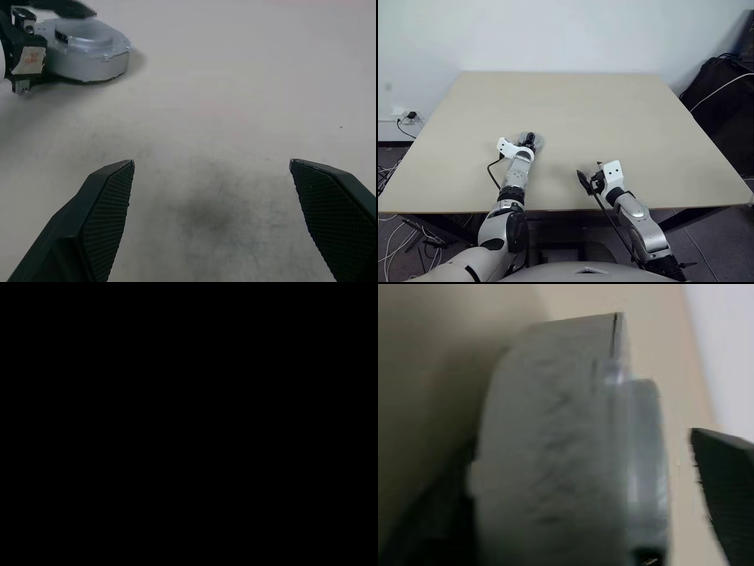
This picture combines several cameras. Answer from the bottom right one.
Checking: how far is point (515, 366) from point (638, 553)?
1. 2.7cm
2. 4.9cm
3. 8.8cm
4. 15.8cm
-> 2. 4.9cm
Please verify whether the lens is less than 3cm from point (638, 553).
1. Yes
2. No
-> 2. No
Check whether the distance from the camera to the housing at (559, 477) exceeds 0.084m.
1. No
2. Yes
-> 1. No
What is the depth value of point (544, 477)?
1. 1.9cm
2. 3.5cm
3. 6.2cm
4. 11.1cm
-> 3. 6.2cm
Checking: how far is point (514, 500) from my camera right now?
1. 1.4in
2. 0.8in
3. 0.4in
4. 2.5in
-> 4. 2.5in
